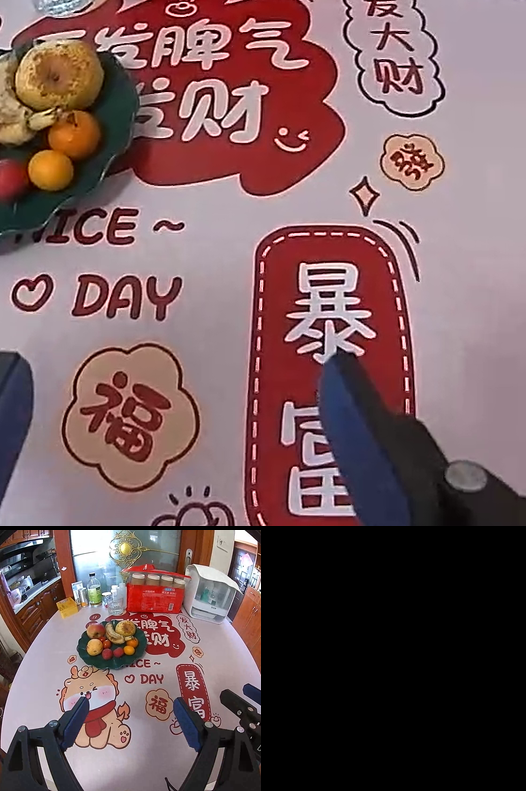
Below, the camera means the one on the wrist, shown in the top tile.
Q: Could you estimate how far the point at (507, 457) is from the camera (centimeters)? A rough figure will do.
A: 30 centimeters
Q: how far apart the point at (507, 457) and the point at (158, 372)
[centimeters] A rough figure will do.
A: 21 centimeters
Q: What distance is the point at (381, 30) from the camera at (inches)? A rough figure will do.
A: 20 inches
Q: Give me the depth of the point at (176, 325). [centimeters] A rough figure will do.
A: 35 centimeters
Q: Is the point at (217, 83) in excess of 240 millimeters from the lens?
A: Yes
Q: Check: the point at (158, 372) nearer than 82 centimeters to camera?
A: Yes
